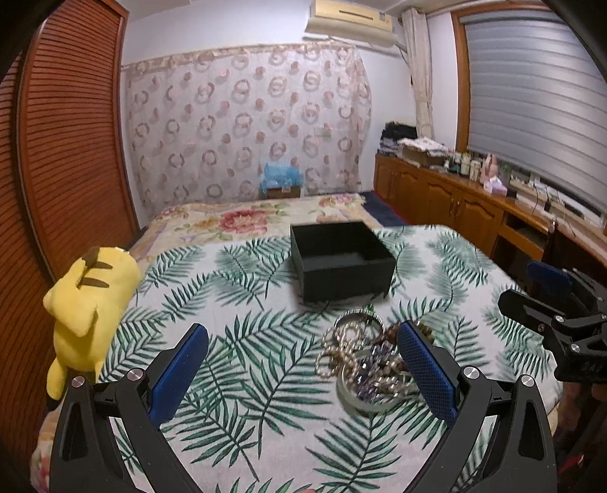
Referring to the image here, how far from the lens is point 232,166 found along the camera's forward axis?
1992 millimetres

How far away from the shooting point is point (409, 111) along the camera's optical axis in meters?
1.988

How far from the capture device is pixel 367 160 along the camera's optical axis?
2.246m

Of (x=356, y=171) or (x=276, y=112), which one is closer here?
(x=276, y=112)

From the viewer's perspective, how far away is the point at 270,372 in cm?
21.6

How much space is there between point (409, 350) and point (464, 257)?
16.35 inches

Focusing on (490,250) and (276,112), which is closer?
(490,250)

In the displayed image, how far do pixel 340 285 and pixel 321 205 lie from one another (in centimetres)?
117.0

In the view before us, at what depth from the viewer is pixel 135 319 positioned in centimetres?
26.5

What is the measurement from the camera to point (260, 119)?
1.858 m

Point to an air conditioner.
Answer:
(349, 21)

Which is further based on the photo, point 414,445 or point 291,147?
point 291,147

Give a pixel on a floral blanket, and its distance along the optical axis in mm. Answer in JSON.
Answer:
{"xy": [235, 219], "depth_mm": 1254}

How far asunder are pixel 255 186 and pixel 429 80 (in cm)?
201.1

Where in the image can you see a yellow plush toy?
(89, 303)

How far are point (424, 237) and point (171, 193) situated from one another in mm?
2169

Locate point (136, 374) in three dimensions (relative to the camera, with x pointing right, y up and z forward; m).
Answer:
(-0.060, -0.045, 0.058)

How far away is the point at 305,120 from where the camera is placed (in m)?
1.950

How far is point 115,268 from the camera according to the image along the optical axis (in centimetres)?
49.9

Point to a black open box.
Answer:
(341, 261)

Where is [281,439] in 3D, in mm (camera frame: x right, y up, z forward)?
(-19, -166, 151)
